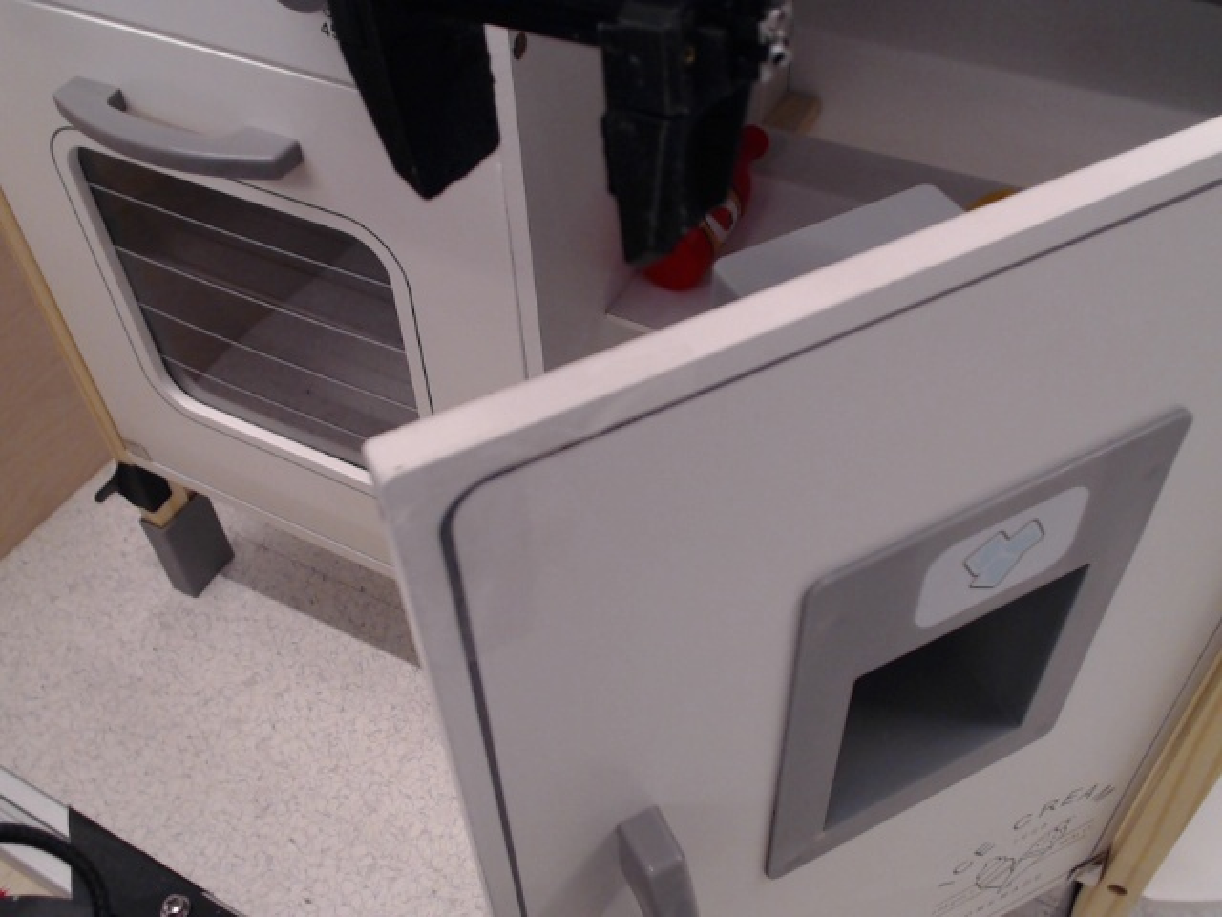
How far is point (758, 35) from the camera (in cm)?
18.1
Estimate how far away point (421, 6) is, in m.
0.22
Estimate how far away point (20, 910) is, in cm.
26.3
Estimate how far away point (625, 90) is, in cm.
18.8
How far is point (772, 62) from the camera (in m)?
0.19
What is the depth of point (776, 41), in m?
0.18
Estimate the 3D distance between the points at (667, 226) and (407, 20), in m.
0.07
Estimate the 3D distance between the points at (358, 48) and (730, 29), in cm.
8.1
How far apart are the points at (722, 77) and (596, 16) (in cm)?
2.5
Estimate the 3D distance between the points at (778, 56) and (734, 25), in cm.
1.2
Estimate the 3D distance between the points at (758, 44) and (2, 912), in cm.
24.6
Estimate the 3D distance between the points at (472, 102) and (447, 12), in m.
0.03
